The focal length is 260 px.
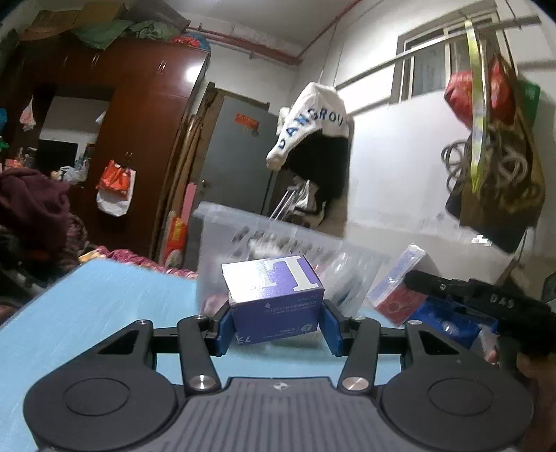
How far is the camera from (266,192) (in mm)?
2815

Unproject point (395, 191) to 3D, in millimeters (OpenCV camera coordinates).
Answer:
(527, -250, 1062)

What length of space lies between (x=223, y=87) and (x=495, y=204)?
9.844 ft

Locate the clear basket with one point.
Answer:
[263, 239]

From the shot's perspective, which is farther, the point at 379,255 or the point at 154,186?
the point at 154,186

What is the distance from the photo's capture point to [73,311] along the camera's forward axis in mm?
189

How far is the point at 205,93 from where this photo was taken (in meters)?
2.508

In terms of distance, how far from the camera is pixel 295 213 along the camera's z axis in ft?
5.765

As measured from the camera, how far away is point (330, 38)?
1938mm

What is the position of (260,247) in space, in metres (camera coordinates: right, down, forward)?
(-0.020, 0.000, 0.300)

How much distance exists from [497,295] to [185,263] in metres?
2.704

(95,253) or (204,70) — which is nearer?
(95,253)

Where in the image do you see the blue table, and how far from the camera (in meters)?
[87,313], 0.198 meters

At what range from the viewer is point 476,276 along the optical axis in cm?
63.2

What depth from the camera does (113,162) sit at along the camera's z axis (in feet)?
6.146

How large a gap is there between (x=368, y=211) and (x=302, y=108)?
64.1cm

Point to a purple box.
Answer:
[274,300]

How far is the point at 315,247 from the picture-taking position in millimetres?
311

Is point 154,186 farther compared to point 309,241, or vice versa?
point 154,186

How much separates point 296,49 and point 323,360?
3.476m
